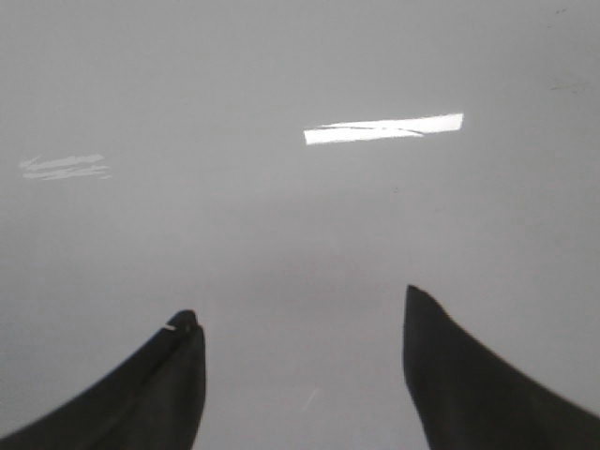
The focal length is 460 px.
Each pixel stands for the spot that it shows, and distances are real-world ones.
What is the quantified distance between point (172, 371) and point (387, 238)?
32.0cm

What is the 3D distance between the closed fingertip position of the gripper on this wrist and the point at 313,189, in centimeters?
28.2

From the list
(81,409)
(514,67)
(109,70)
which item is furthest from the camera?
(109,70)

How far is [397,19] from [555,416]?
359mm

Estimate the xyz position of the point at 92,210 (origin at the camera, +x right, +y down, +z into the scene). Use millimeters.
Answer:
(-183, -3, 417)

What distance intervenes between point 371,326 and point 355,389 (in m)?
0.062

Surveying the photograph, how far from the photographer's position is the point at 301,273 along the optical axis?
405mm

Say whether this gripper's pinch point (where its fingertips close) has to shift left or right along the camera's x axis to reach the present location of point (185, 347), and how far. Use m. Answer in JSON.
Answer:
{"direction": "left", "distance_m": 0.027}

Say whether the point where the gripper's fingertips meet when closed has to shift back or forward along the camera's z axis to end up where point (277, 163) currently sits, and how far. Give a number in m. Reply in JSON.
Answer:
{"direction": "forward", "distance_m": 0.278}

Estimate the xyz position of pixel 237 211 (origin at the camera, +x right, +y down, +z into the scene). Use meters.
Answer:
(-0.052, -0.002, 0.403)

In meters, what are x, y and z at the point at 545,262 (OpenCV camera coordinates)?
(0.206, 0.040, 0.386)

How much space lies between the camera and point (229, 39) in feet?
1.276

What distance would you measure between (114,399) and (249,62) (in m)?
0.351

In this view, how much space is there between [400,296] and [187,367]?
324 mm

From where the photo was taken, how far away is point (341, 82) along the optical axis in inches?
15.01

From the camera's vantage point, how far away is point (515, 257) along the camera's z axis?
0.388 metres

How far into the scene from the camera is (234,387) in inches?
16.86

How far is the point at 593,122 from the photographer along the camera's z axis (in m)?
0.365

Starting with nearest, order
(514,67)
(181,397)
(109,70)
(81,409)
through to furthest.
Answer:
(81,409)
(181,397)
(514,67)
(109,70)

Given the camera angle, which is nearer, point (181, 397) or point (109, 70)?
point (181, 397)

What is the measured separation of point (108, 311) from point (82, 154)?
0.474 ft

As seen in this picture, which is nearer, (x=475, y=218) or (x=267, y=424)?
(x=475, y=218)

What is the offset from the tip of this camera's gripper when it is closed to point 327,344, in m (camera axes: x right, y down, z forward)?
(0.024, 0.085, 0.297)

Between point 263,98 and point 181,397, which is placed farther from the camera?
point 263,98

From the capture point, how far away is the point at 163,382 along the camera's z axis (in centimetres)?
8.6

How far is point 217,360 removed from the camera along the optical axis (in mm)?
425

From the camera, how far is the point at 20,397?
1.476ft
